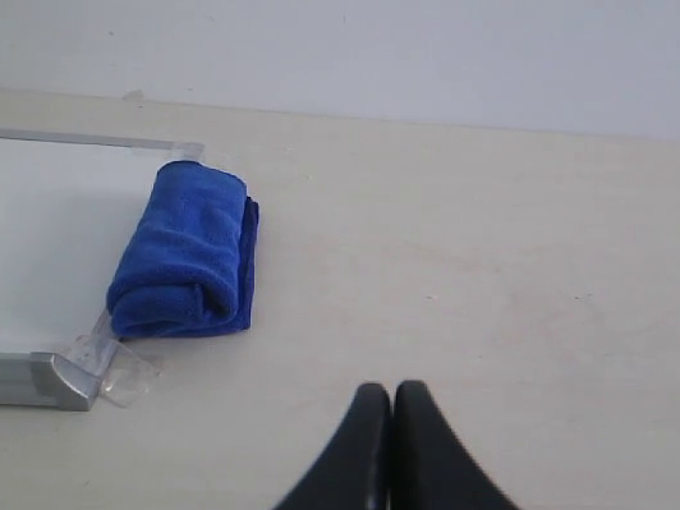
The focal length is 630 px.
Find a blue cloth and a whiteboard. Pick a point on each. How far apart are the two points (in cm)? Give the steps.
Blue cloth: at (185, 272), depth: about 36.1 cm
Whiteboard: at (69, 202), depth: about 47.9 cm
Gap in the image plane: about 13.6 cm
Depth gap = 47.9 - 36.1 = 11.8 cm
Distance = sqrt(gap in the image plane^2 + depth gap^2) = sqrt(13.6^2 + 11.8^2) = 18.0 cm
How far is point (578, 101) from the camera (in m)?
0.660
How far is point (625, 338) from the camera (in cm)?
41.7
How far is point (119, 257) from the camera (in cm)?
43.0
